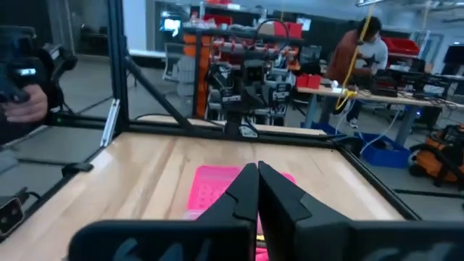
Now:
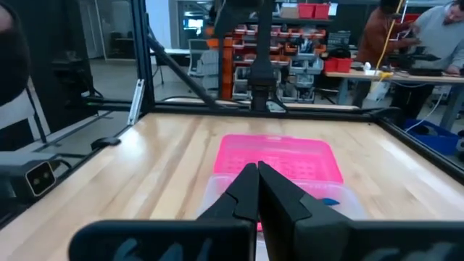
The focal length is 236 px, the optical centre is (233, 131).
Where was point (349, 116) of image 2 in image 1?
[315, 142]
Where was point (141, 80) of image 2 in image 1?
[116, 100]
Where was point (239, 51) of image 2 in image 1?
[215, 61]
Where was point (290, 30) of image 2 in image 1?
[266, 45]
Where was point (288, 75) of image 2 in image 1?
[262, 87]
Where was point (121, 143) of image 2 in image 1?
[93, 169]
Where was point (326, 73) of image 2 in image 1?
[297, 88]
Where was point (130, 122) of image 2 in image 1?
[103, 144]
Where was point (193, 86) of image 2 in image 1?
[168, 108]
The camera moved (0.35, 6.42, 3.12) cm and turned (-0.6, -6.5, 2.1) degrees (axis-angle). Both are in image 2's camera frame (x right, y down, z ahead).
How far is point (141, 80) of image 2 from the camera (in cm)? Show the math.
Same point in image 1: (116, 100)
Lens distortion: small
Without the rotation = (116, 100) rotated by (0.6, 6.5, -2.1) degrees = (147, 103)
Shift in y = 103 - 80 = 23 px
Pixels from centre = 103 - 131 = -28 px
Depth = (focal length * move down - pixels from centre * move ahead) / shift = (236 * 6.42 - (-28) * 3.12) / 23 = (1515.12 - (-87.36)) / 23 = 1602.48 / 23 = 69.7 cm
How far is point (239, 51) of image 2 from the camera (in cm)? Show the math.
Same point in image 1: (215, 61)
Lens distortion: small
Without the rotation = (215, 61) rotated by (0.6, 6.5, -2.1) degrees = (239, 59)
Shift in y = 59 - 51 = 8 px, too small to triangulate
Depth by eye: about 231.9 cm
